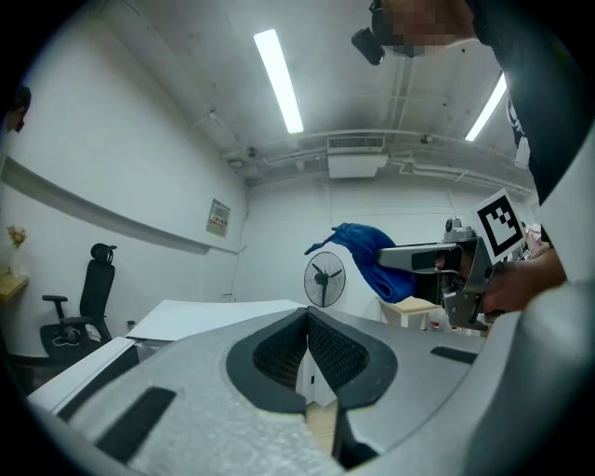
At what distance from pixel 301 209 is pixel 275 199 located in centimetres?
62.1

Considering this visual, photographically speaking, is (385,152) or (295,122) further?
(385,152)

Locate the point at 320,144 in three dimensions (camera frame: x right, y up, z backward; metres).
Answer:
(0.323, 1.663, -2.229)

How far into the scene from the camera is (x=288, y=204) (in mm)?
2708

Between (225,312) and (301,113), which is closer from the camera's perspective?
(225,312)

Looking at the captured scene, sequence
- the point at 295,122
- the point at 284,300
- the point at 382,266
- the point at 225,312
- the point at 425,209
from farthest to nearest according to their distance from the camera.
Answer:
1. the point at 425,209
2. the point at 295,122
3. the point at 284,300
4. the point at 225,312
5. the point at 382,266

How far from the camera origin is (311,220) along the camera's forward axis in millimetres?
2522

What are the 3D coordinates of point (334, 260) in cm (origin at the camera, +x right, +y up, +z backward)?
(47.9, -34.1, -205.2)

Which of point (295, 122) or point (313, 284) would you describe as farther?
point (313, 284)

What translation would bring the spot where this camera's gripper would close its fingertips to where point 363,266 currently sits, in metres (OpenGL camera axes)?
(0.072, 0.016, -0.065)

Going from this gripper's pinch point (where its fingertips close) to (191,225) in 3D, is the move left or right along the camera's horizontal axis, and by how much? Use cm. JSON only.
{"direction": "left", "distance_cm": 154.2}

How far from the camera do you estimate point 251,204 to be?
2903 millimetres

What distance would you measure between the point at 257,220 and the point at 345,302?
7.214 feet

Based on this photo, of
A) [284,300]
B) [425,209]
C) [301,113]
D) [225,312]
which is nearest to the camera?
[225,312]

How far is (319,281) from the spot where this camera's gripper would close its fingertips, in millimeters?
1908

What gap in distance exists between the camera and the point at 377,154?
6.168ft

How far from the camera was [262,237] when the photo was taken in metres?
2.63

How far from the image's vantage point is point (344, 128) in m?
2.03

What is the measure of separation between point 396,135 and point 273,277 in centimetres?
335.5

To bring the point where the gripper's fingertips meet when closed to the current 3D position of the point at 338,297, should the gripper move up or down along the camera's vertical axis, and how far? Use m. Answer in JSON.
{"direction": "down", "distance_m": 0.844}

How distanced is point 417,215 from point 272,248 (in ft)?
9.00

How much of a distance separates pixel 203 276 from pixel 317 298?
1750mm

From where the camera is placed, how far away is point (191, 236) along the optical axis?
1657 mm

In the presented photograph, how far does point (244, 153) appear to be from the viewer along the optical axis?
2.14m

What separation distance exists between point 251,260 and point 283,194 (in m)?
1.45

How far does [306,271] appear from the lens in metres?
1.72

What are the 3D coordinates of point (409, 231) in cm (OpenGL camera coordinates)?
(186.8, 10.4, -210.8)
